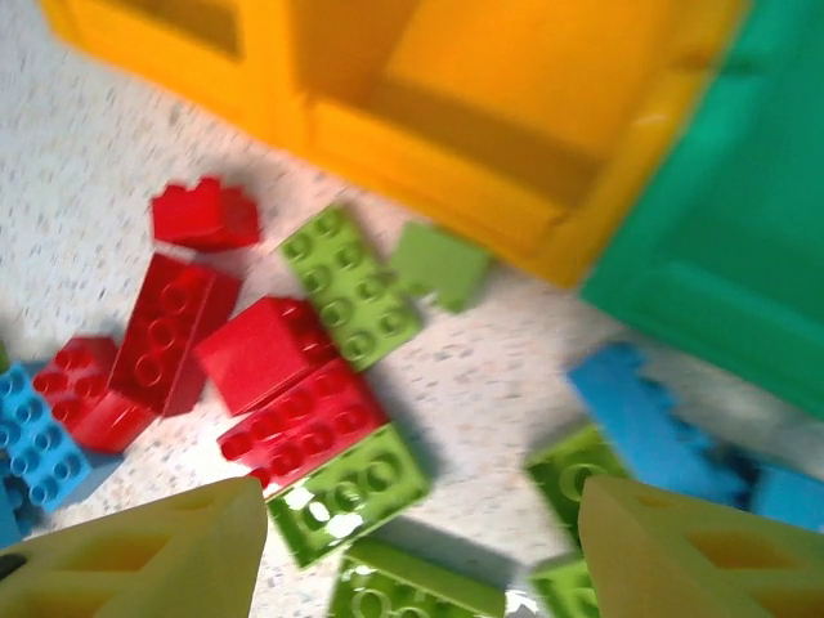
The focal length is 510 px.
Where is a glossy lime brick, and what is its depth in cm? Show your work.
Location: (367, 318)
Edges: (305, 224), (390, 351)
Span in the image = sqrt((390 - 305)^2 + (351 - 224)^2) = 153 px
Actual span ≈ 6.4 cm
Distance from the camera = focal length * actual span / span in the image = 510 * 6.4 / 153 = 21.3 cm
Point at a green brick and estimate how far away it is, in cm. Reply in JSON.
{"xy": [381, 580], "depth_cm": 18.8}
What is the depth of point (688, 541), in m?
0.067
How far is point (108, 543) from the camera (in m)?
0.070
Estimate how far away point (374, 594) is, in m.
0.190
